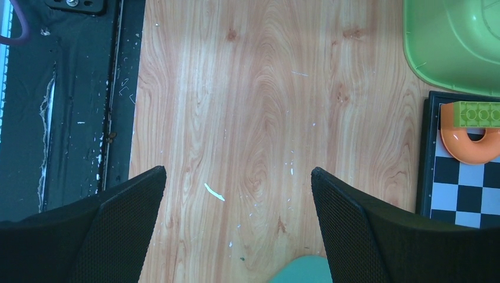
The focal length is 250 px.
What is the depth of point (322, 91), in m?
0.346
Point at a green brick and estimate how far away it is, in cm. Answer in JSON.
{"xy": [474, 114], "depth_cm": 31.0}
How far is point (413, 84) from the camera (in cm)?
35.8
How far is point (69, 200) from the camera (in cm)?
31.4
